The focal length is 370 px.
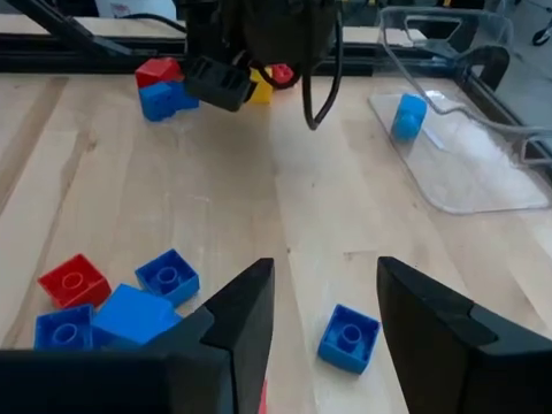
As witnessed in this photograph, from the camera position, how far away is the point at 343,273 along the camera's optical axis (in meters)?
0.30

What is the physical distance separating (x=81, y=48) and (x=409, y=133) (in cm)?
41.3

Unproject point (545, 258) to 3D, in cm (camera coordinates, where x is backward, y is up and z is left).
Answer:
(-32.3, -4.6, -24.1)

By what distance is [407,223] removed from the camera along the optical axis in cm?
34.1

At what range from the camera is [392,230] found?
33.4cm

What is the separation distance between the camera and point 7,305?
0.26 meters

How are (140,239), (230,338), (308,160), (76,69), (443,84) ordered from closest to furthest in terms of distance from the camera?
(230,338) < (140,239) < (308,160) < (76,69) < (443,84)

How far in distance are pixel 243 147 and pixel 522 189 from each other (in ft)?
0.99

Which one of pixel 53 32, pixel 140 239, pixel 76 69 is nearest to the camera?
pixel 140 239

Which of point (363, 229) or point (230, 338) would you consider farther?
point (363, 229)

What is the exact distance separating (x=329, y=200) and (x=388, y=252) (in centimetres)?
7.5

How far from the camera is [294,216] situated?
0.34 meters

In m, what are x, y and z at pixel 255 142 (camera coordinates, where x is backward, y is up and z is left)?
(-0.414, 0.072, 0.022)

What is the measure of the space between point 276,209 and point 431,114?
27.6 cm

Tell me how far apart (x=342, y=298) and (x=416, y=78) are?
16.08 inches

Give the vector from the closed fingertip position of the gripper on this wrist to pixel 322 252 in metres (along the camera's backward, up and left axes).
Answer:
(-0.204, -0.019, -0.025)

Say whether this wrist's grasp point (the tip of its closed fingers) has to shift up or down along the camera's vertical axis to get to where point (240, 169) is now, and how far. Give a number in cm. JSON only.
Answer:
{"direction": "up", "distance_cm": 5.7}

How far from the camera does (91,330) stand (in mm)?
226

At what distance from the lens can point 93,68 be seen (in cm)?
48.5

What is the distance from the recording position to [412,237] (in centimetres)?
33.0

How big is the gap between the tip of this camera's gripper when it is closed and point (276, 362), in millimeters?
161

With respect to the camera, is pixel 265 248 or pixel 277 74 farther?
pixel 277 74

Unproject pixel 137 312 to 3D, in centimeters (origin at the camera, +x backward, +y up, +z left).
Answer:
(-23.1, -6.5, 8.5)

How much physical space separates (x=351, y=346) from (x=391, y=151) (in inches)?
9.90

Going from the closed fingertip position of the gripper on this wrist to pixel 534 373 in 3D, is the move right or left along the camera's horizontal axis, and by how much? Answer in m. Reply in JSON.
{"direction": "right", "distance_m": 0.018}

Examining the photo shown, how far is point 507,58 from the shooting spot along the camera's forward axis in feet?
1.80

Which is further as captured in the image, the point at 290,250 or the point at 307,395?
the point at 290,250
